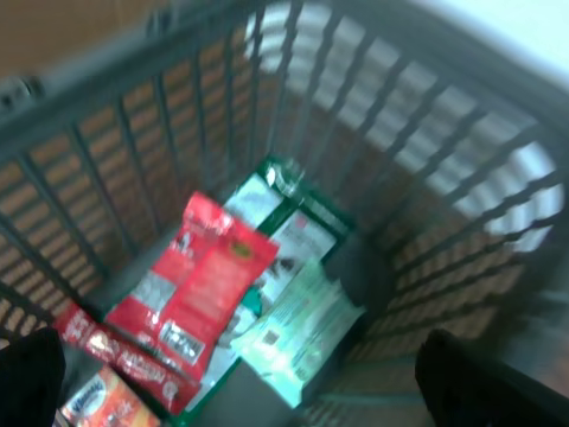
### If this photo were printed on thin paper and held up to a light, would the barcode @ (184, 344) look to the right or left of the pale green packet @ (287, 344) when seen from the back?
right

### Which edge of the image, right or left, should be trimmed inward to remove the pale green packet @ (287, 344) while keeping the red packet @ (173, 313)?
right

